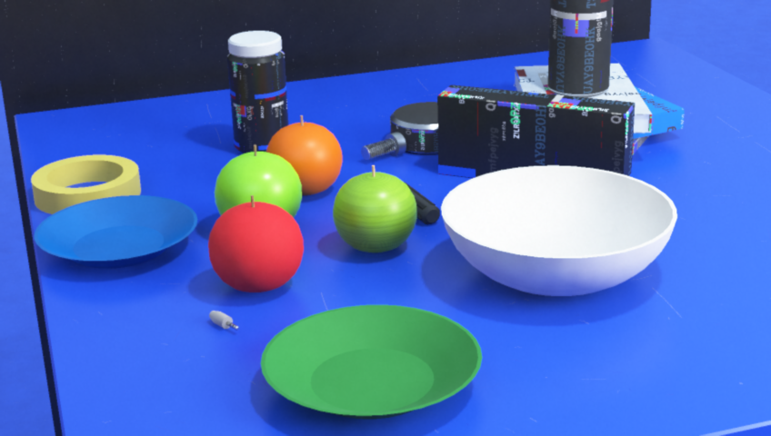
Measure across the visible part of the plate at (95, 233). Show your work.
Real size ≈ 14.4 cm
Endpoints: (34, 239), (196, 225)
Size in pixels = sqrt((196 - 34)^2 + (239 - 225)^2) = 163 px
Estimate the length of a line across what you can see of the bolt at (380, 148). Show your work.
Real size ≈ 5.0 cm
Endpoints: (362, 155), (404, 140)
Size in pixels = sqrt((404 - 362)^2 + (155 - 140)^2) = 45 px
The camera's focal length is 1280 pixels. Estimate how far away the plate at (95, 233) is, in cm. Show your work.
Depth = focal length * real size / size in pixels = 1280 * 14.4 / 163 = 113.1 cm
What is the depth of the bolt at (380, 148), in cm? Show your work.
Depth = focal length * real size / size in pixels = 1280 * 5.0 / 45 = 142.2 cm
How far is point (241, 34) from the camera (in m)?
1.367
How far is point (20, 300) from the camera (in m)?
3.123
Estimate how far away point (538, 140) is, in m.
1.264
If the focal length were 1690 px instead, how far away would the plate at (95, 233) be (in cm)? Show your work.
Depth = focal length * real size / size in pixels = 1690 * 14.4 / 163 = 149.3 cm
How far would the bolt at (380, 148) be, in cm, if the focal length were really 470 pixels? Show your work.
Depth = focal length * real size / size in pixels = 470 * 5.0 / 45 = 52.2 cm
